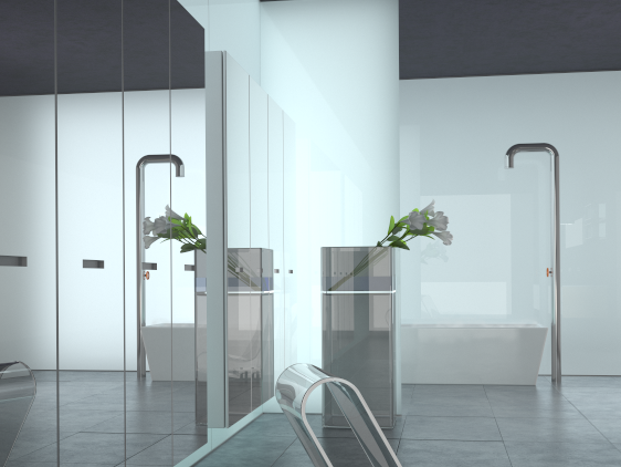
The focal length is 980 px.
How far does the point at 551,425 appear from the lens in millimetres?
8156

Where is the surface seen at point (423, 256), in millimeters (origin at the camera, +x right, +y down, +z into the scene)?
(1443, 293, 12586)

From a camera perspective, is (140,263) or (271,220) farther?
(271,220)

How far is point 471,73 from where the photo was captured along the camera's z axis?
1249 centimetres

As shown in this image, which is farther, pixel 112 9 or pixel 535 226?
pixel 535 226

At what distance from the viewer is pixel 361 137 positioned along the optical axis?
8.90 m

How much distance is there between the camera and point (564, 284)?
1234 cm

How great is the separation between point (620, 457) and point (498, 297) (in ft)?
19.0

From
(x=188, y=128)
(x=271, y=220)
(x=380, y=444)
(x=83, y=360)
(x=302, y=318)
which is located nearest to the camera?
(x=83, y=360)

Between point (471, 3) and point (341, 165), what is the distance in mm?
1999

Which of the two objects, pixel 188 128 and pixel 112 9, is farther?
pixel 188 128

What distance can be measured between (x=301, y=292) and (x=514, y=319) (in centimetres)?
442

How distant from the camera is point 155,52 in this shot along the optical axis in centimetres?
435

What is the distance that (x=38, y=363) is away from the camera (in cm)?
301

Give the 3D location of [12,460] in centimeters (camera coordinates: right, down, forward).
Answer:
(-87, 67, 282)

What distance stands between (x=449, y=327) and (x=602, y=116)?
3318 mm

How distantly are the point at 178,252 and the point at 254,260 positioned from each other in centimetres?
192

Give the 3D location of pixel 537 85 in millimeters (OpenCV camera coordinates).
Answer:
(2839, -1841, 12495)

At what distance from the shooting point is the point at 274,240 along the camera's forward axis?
7.35 metres

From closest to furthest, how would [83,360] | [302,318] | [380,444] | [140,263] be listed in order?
[83,360], [380,444], [140,263], [302,318]

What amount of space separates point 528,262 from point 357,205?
4266mm

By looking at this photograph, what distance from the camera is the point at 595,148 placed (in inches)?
487

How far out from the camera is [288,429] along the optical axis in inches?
312
